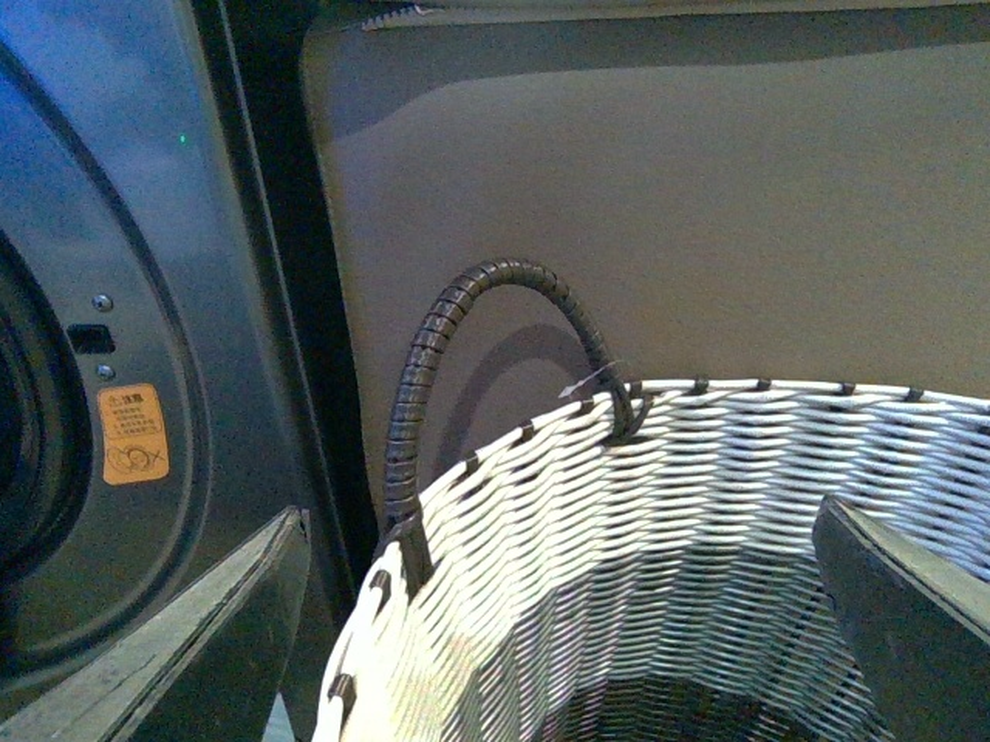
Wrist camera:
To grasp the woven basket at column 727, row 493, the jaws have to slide right.
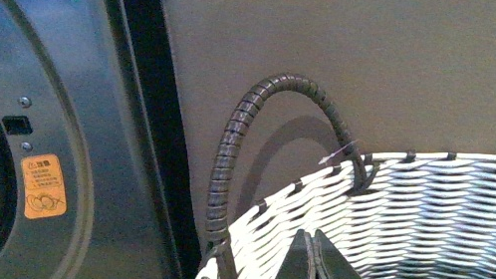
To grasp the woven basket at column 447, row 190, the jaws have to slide right.
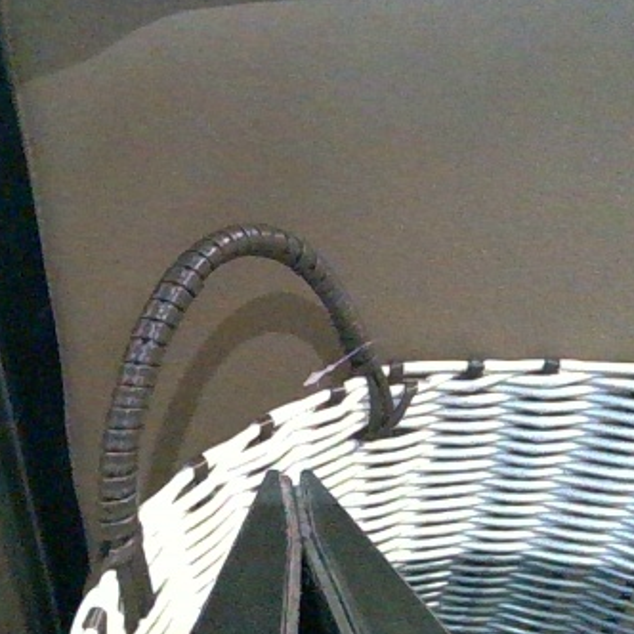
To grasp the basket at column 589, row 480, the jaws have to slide right.
